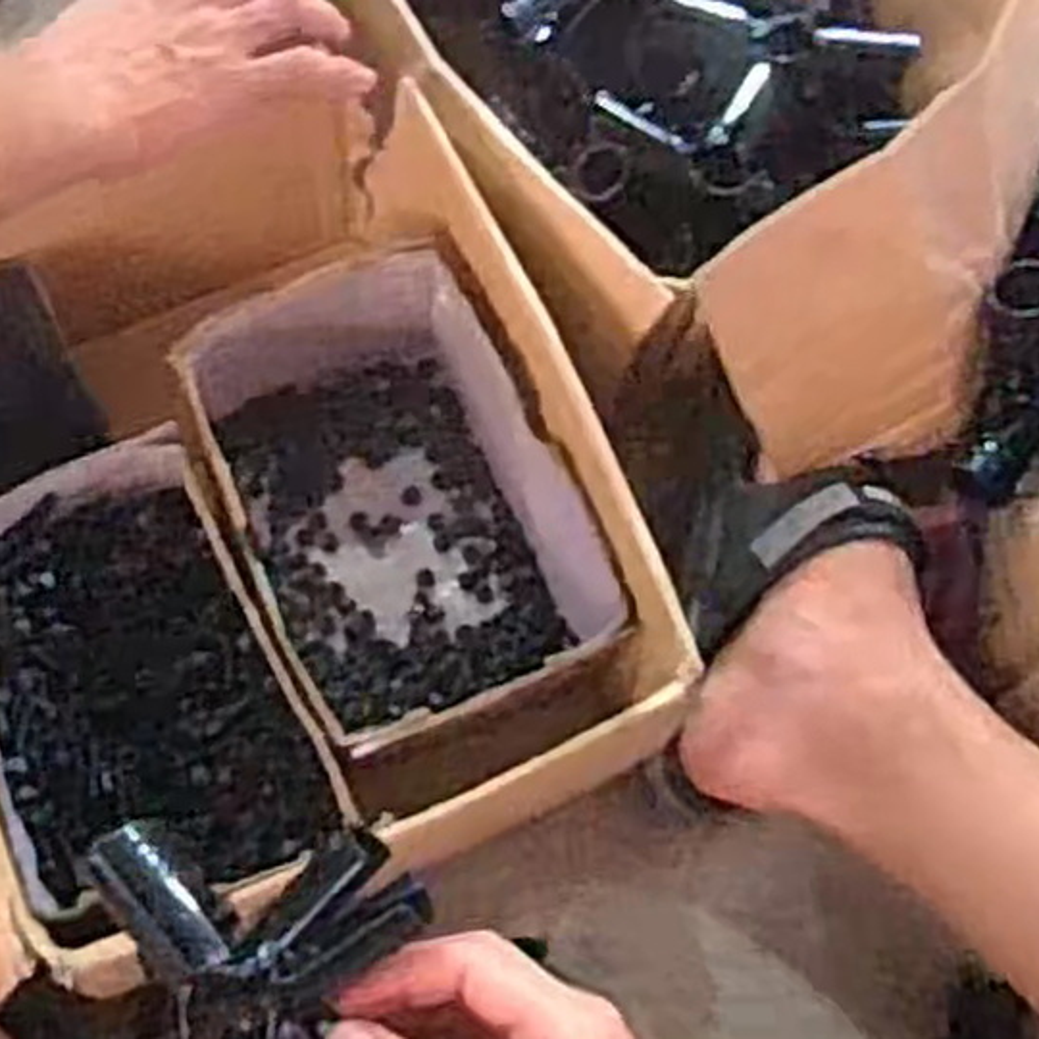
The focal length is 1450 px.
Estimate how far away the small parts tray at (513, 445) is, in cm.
68.0
